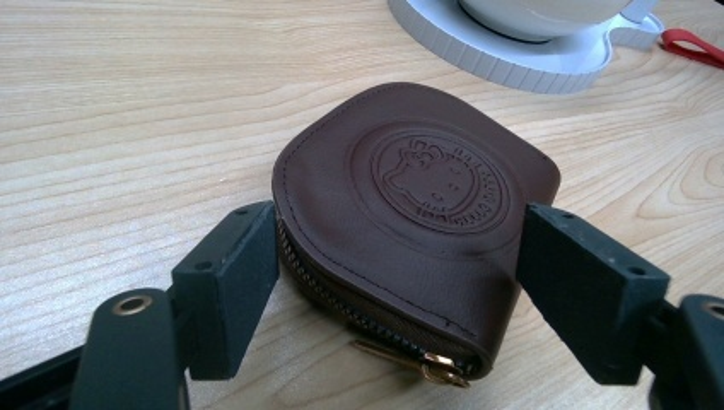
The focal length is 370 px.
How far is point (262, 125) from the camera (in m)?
0.164
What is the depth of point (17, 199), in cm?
12.0
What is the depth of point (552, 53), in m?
0.245
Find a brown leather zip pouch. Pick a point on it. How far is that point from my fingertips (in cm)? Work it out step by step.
Where the fingertips would meet: at (393, 229), depth ~ 11.4 cm
Brown leather zip pouch: at (408, 180), depth ~ 12.3 cm
Forward = object depth - fingertip depth = 12.3 - 11.4 = 0.9 cm
Right of the fingertips ~ 0.6 cm
Down from the fingertips ~ -1.6 cm
Total distance = sqrt(forward**2 + right**2 + down**2) = sqrt(0.9**2 + 0.6**2 + (-1.6)**2) = 1.9 cm
